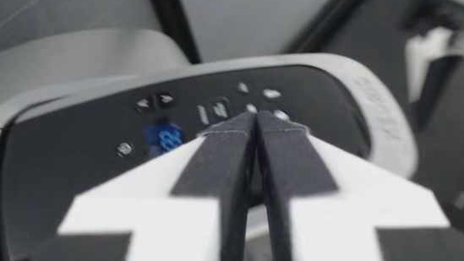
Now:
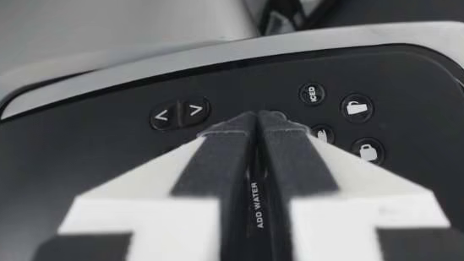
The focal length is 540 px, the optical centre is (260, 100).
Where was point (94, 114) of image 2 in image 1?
[92, 110]
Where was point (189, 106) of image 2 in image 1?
[161, 96]
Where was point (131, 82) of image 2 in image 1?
[118, 91]
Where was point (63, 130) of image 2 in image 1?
[68, 121]
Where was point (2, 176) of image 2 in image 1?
[19, 155]
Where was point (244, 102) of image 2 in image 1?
[199, 95]
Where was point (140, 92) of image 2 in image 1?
[126, 94]
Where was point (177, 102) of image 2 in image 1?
[153, 95]
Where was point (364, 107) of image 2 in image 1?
[276, 94]
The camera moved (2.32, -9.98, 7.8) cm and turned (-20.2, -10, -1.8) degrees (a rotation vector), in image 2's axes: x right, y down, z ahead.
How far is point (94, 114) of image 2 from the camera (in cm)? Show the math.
Same point in image 1: (92, 110)
Lens distortion: small
Corrected for the turn = (92, 110) rotated by (20.2, 10, 1.8) degrees = (188, -88)
Parallax in y = -88 - 114 = -202 px
Pixels from centre = -88 - 100 = -188 px
Depth = (focal length × move down - pixels from centre × move ahead) / parallax = (540 × (-9.98) - (-188) × 7.8) / (-202) = (-5389.2 - (-1466.4)) / (-202) = -3922.8 / (-202) = 19.4 cm
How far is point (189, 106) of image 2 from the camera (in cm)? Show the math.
Same point in image 1: (161, 96)
Lens distortion: small
Corrected for the turn = (161, 96) rotated by (20.2, 10, 1.8) degrees = (257, -104)
Parallax in y = -104 - 106 = -210 px
Pixels from centre = -104 - 100 = -204 px
Depth = (focal length × move down - pixels from centre × move ahead) / parallax = (540 × (-9.98) - (-204) × 7.8) / (-210) = (-5389.2 - (-1591.2)) / (-210) = -3798 / (-210) = 18.1 cm
